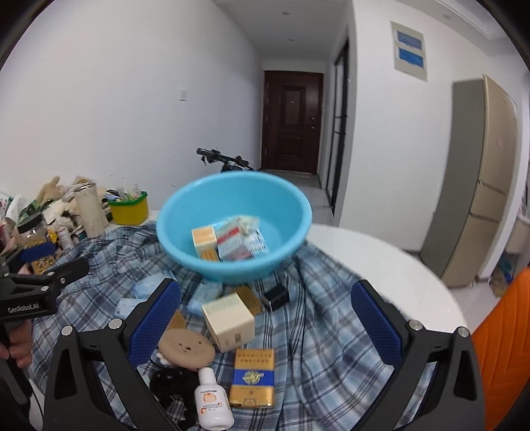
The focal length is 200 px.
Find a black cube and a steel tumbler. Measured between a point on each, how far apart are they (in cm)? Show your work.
Black cube: pixel (277, 298), depth ≈ 32.2 cm
Steel tumbler: pixel (89, 211), depth ≈ 43.9 cm
Gap in the image plane ≈ 56.0 cm
Depth gap = 43.9 - 32.2 = 11.7 cm
Straight-line distance = √(gap in the image plane² + depth gap²) = √(56.0² + 11.7²) = 57.2 cm
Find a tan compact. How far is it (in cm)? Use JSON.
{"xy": [187, 348], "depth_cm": 22.7}
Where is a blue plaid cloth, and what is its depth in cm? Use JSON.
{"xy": [318, 332], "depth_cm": 27.4}
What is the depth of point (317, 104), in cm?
349.4
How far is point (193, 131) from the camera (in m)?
1.496
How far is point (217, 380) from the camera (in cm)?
21.1
